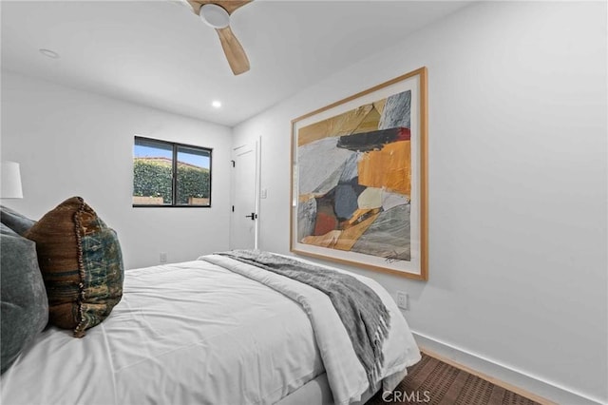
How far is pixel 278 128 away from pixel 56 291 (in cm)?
299

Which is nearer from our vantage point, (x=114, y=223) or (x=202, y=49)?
(x=202, y=49)

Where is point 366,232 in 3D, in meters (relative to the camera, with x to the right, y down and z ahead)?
(0.57, 0.28, 2.43)

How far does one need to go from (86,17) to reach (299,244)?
274cm

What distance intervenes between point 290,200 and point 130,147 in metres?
2.26

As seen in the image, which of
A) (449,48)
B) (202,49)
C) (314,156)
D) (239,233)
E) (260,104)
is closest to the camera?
(449,48)

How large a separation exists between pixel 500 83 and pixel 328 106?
4.98ft

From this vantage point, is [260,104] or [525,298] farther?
[260,104]

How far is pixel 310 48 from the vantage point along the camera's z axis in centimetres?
241

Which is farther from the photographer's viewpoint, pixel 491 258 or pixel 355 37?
pixel 355 37

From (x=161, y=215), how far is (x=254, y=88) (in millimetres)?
2218

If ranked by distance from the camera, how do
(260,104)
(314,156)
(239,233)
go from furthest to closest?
1. (239,233)
2. (260,104)
3. (314,156)

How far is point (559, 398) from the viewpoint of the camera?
148cm

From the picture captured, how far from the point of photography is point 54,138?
2.98 metres

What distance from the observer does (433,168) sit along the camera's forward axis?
2.04 metres

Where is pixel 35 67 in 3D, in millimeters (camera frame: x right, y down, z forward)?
(-2732, -1369, 2688)

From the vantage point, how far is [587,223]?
4.73 feet

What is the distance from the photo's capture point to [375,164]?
2.37 metres

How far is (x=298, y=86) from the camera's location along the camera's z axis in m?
3.13

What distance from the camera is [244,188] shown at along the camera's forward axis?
423 centimetres

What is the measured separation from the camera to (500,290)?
1710 millimetres

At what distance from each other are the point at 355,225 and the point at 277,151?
5.33 ft

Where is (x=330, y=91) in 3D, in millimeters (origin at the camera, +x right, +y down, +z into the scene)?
(284, -1203, 2869)
